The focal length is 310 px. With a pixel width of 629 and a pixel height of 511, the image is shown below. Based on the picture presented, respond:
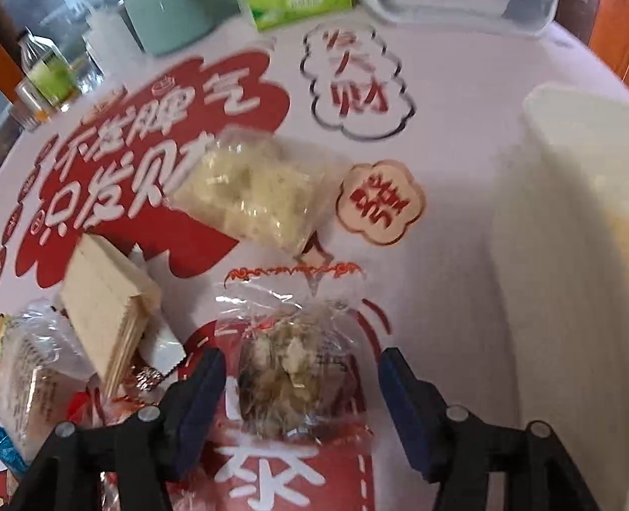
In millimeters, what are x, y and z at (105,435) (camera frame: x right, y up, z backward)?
(-59, -51, -61)

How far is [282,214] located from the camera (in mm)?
136

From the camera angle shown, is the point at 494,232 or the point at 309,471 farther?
the point at 494,232

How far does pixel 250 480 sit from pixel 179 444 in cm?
6.8

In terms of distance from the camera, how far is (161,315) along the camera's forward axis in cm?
13.6

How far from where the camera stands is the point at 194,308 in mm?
149

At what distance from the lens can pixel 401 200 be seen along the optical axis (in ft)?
0.515

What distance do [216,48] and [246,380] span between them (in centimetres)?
35.9

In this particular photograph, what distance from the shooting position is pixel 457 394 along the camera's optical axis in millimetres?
111

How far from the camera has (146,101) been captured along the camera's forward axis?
266 mm

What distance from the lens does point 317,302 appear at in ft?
0.459

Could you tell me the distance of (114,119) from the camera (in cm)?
26.8

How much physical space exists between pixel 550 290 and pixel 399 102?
16.7 centimetres

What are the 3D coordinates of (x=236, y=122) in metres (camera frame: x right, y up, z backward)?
(-0.057, 0.100, -0.210)

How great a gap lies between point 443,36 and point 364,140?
19.7 cm

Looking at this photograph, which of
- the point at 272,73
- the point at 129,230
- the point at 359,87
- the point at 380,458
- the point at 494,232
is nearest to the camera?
the point at 380,458

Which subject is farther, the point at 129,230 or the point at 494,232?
the point at 129,230
